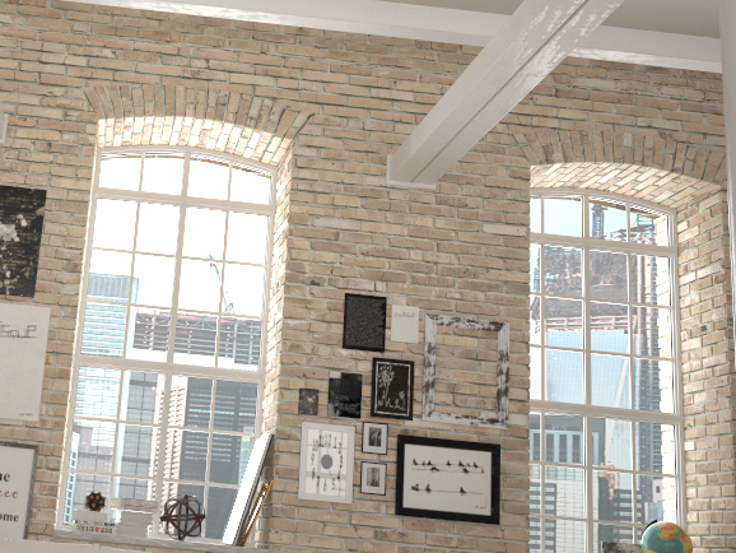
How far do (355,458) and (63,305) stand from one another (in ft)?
7.40

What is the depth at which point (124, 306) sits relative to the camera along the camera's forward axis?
331 inches

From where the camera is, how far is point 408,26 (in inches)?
288

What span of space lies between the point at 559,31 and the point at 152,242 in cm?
379

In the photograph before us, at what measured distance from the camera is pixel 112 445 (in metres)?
8.19

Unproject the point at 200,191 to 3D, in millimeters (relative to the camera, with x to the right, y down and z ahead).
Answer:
(-1290, -656, 8764)

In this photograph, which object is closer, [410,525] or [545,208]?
[410,525]

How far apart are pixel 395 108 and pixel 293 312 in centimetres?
174

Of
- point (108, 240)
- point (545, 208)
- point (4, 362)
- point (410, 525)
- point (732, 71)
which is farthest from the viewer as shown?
point (545, 208)

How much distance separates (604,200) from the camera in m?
9.56

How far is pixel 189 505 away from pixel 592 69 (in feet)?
14.6

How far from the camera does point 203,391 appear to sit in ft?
27.7

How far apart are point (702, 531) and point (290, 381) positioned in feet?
10.6

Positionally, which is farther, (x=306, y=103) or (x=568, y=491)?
(x=568, y=491)

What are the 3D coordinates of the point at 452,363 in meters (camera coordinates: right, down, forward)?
(0.57, 0.60, 8.22)

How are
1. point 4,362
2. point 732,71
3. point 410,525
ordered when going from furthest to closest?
point 410,525, point 4,362, point 732,71

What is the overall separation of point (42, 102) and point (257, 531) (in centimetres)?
344

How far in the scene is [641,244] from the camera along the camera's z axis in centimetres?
953

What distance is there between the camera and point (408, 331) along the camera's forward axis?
26.8 ft

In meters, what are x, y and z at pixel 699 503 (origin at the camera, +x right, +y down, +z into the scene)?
(2.34, 1.63, 8.94)

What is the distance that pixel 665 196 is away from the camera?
944cm

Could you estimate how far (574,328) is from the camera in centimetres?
926

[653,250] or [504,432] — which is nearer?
[504,432]
